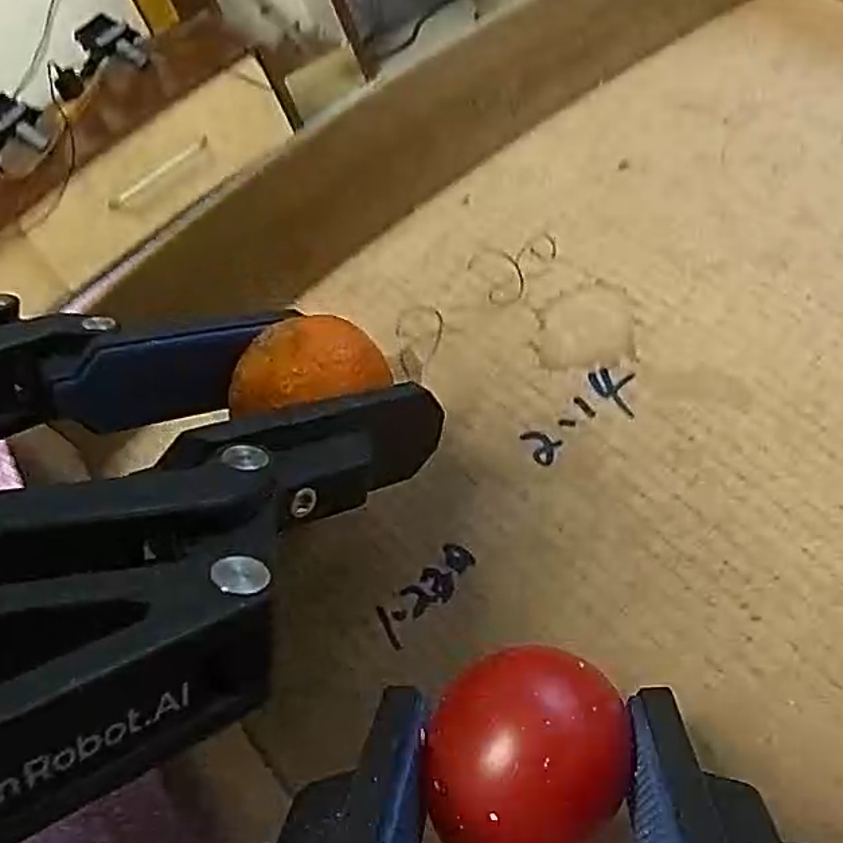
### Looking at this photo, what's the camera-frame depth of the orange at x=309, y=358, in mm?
143 millimetres

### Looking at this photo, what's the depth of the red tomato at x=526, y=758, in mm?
103 millimetres

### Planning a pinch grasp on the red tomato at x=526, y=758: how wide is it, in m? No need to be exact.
0.03 metres

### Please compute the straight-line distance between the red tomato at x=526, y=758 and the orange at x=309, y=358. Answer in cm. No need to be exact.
8 centimetres

